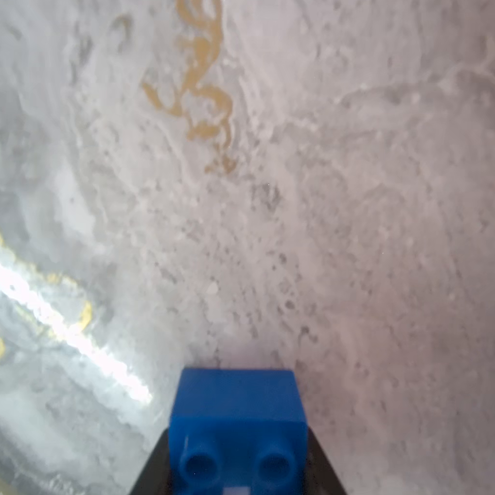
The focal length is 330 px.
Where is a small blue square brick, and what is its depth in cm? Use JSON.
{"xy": [236, 418], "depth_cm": 7.4}
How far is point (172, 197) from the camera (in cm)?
8.1
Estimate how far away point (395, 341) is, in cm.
9.1
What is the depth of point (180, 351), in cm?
9.1
